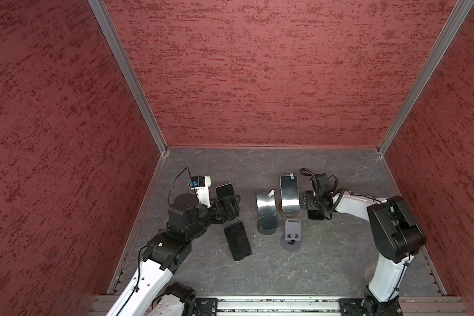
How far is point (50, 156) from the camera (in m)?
0.603
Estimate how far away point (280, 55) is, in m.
0.875
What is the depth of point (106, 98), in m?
0.820
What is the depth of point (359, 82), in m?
0.968
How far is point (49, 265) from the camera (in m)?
0.605
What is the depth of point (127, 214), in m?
0.959
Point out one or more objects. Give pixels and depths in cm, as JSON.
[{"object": "black phone", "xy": [223, 192], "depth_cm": 91.2}, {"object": "dark round centre stand", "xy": [267, 232], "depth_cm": 92.4}, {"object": "reflective phone on centre stand", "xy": [267, 224], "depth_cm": 88.5}, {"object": "aluminium front rail", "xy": [230, 309], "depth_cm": 77.0}]
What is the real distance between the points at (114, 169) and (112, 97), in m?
0.270
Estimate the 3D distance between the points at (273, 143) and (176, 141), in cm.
52.6
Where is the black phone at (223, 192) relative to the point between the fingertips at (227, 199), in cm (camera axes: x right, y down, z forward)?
-4.5, -0.5, 17.1
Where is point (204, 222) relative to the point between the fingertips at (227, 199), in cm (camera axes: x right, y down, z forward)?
-4.4, 4.5, -12.8
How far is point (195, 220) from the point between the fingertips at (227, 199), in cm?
18.7
